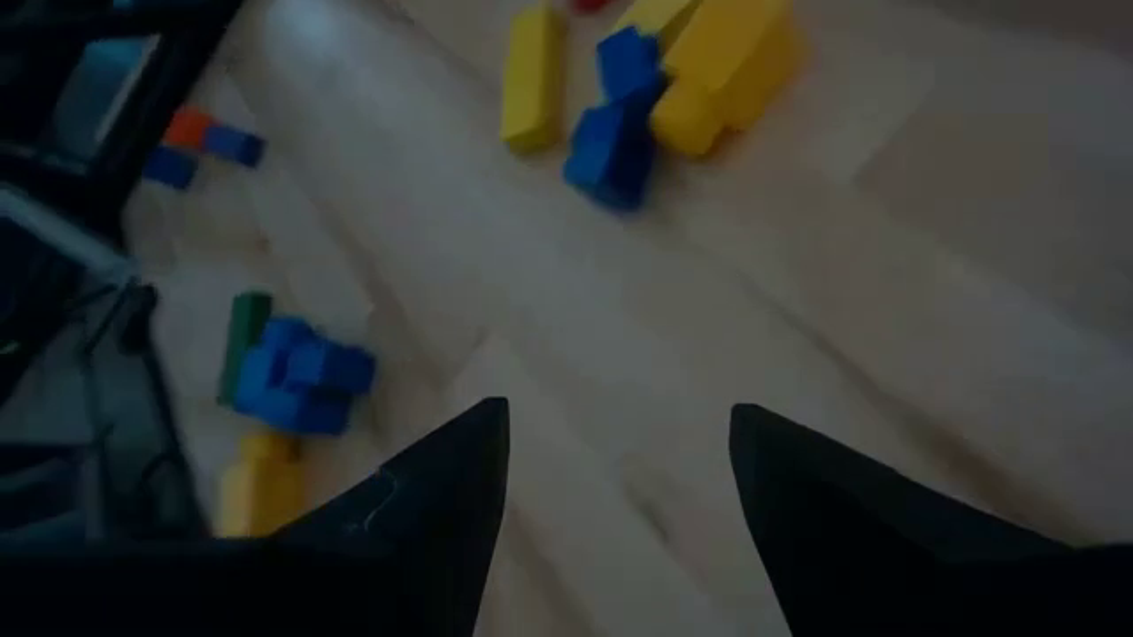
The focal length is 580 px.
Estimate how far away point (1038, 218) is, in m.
0.172
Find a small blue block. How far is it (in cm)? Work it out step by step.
Pixel: (337, 368)
Opposite edges: (288, 362), (375, 370)
Apparent size = sqrt((375 - 288)^2 + (370 - 362)^2) = 87 px
Physical size ≈ 4.4 cm
Depth = focal length * physical size / apparent size = 580 * 4.4 / 87 = 29.3 cm
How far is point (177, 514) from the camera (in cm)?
38.0
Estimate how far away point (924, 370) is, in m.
0.178
